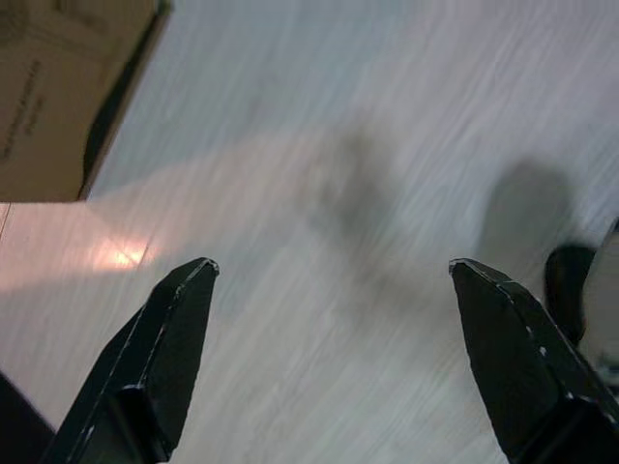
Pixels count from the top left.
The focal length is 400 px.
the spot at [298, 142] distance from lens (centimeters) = 60
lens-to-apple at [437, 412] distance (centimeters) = Apple not visible.
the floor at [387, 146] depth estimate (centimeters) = 55
